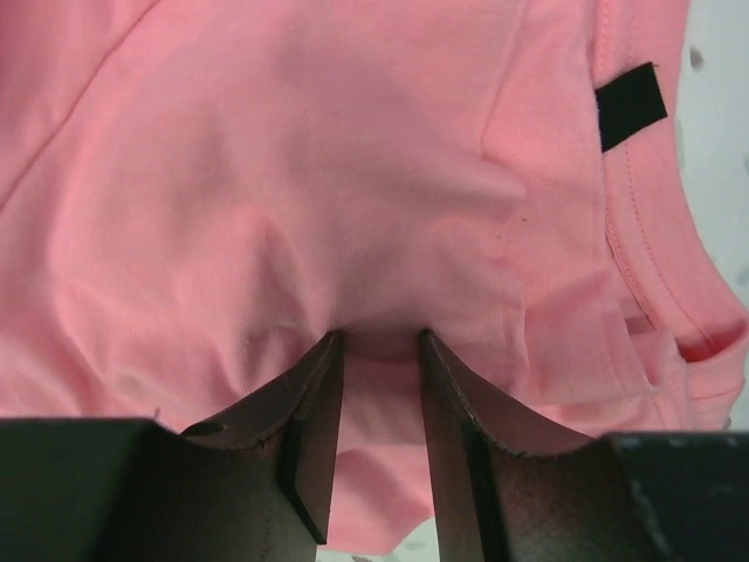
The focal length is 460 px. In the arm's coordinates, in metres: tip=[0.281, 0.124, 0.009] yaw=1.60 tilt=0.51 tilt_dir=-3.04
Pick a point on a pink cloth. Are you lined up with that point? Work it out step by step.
Pink cloth: at (351, 199)
Where the gripper would land: (379, 343)
Error right in the image ≈ -0.008 m
Error up in the image ≈ 0.048 m
Image right, in the arm's axes = (cos(yaw), sin(yaw)) = (cos(1.60), sin(1.60)) = (-0.029, 1.000)
Image up, in the arm's axes = (-sin(yaw), cos(yaw)) = (-1.000, -0.029)
Move = error right × image right + error up × image up = -0.008 × (-0.029, 1.000) + 0.048 × (-1.000, -0.029) = (-0.048, -0.009) m
Goal = tip + move = (0.281, 0.124) + (-0.048, -0.009) = (0.233, 0.115) m
Distance to move = √((-0.048)² + (-0.009)²) = 0.049 m
Lined up (within 0.02 m)? 0.049 ≥ 0.02, so no
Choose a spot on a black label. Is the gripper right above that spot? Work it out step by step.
Black label: at (631, 103)
Where the gripper would land: (379, 343)
Error right in the image ≈ 0.064 m
Error up in the image ≈ 0.073 m
Image right, in the arm's axes = (cos(yaw), sin(yaw)) = (cos(1.60), sin(1.60)) = (-0.029, 1.000)
Image up, in the arm's axes = (-sin(yaw), cos(yaw)) = (-1.000, -0.029)
Move = error right × image right + error up × image up = 0.064 × (-0.029, 1.000) + 0.073 × (-1.000, -0.029) = (-0.075, 0.062) m
Goal = tip + move = (0.281, 0.124) + (-0.075, 0.062) = (0.206, 0.186) m
Distance to move = √((-0.075)² + 0.062²) = 0.097 m
Lined up (within 0.02 m)? 0.097 ≥ 0.02, so no
